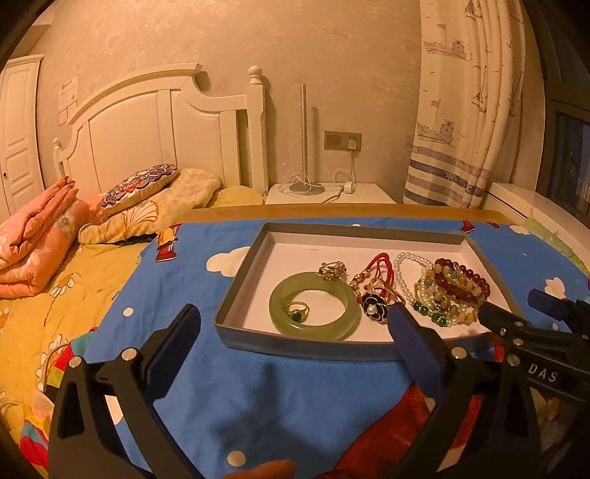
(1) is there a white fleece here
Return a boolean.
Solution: false
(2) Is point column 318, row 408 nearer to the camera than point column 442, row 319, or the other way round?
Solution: point column 318, row 408
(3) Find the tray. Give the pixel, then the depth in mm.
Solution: column 242, row 291, 209 millimetres
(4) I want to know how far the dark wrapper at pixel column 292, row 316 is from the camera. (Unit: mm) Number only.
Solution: dark wrapper not visible
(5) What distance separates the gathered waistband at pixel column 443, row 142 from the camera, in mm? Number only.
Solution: gathered waistband not found
